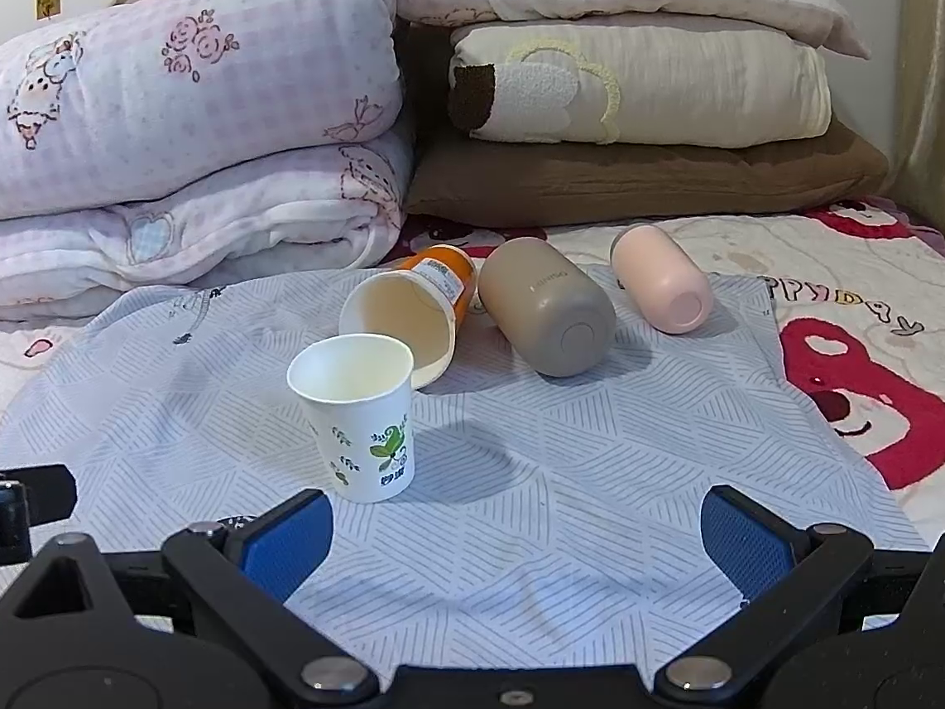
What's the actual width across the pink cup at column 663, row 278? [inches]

2.4in

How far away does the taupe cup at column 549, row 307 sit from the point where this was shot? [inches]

16.3in

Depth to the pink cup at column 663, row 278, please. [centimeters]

47.3cm

